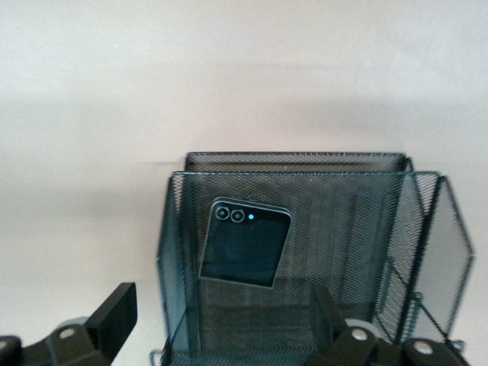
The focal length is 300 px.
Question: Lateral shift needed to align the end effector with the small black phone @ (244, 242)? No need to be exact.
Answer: 1 cm to the right.

